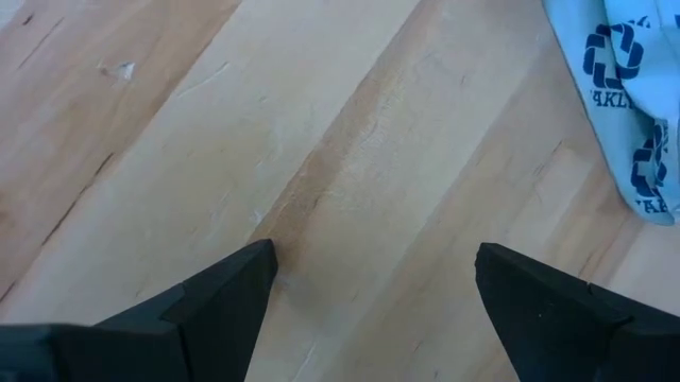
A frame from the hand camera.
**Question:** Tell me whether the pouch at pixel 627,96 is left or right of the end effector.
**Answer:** Right

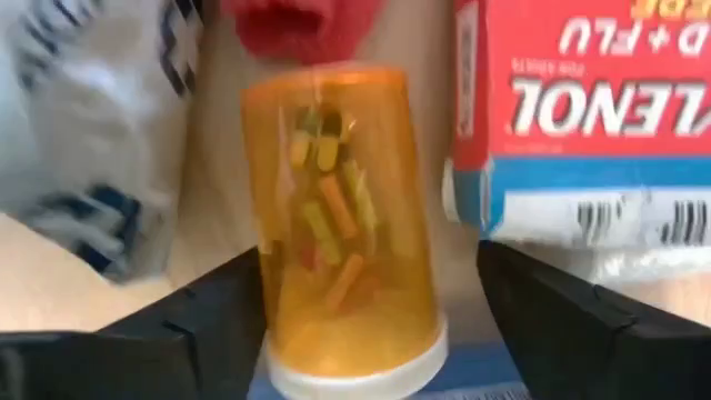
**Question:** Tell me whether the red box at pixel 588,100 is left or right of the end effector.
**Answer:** Right

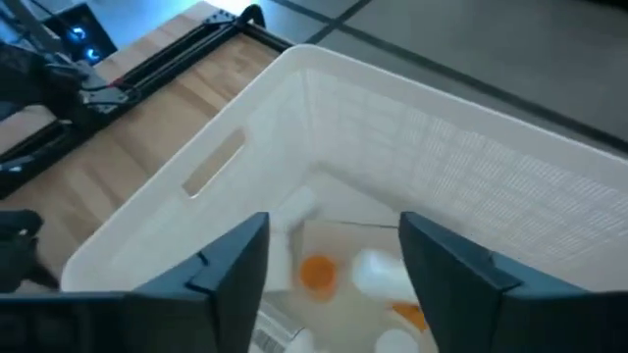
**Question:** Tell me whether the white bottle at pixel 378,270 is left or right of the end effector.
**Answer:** Right

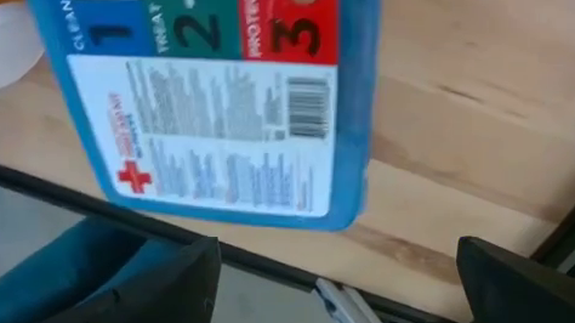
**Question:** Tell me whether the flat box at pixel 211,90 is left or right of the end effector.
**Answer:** Left

